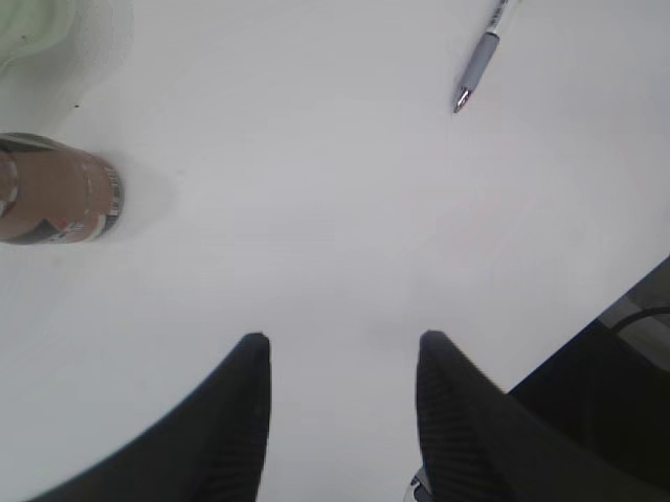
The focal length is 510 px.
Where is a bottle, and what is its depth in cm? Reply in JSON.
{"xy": [61, 194], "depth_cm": 26.1}
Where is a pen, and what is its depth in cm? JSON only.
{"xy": [487, 46], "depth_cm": 34.4}
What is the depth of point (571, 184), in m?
0.355
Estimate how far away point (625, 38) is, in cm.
35.5
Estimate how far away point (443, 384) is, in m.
0.096
